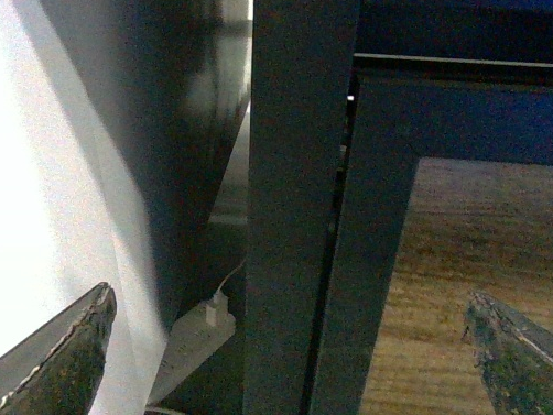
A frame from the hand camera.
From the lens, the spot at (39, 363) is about 69 mm away.
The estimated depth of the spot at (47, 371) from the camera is 70 mm.
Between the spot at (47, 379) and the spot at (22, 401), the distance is 6 mm.
